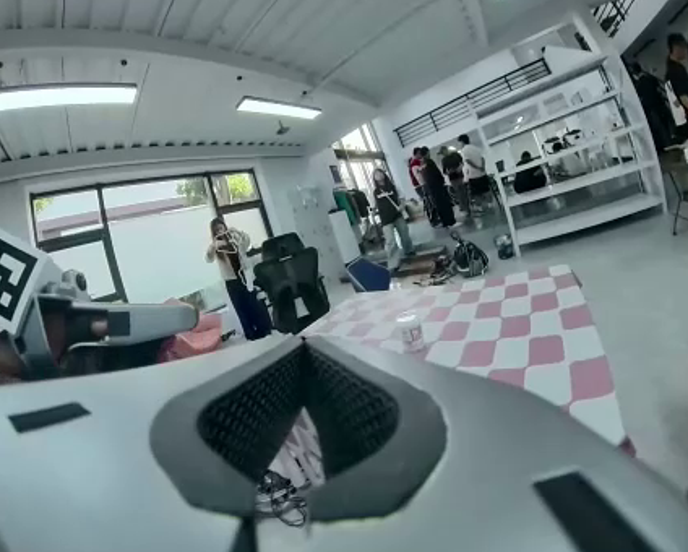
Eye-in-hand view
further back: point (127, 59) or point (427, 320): Point (127, 59)
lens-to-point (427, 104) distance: 6.4 metres
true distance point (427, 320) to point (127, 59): 2.6 metres
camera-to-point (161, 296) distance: 2.9 metres
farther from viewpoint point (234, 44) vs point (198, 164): Point (198, 164)
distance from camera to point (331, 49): 1.9 metres
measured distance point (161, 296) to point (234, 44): 3.2 metres
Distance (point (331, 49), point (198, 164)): 2.6 metres
